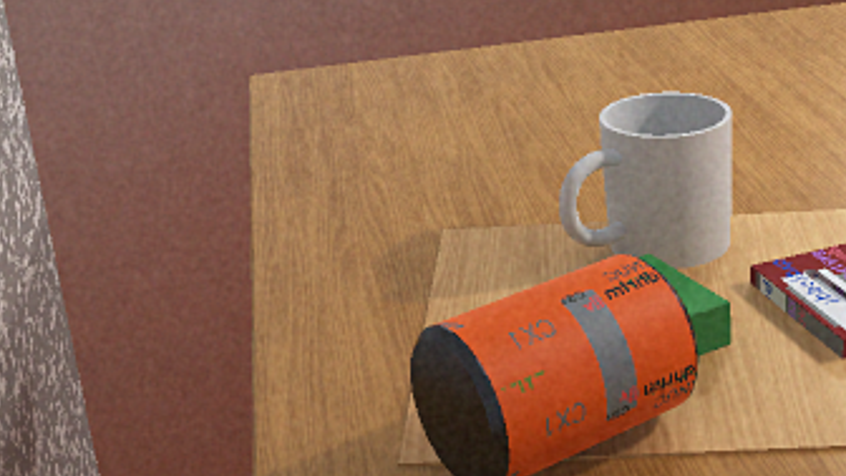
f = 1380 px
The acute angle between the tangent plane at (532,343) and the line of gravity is 56 deg.
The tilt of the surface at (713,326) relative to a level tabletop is 90 deg.
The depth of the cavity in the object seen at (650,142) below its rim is 7 cm.
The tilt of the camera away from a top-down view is 66 deg.
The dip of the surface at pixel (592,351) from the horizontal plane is 54 deg.
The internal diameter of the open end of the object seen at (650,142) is 7 cm.
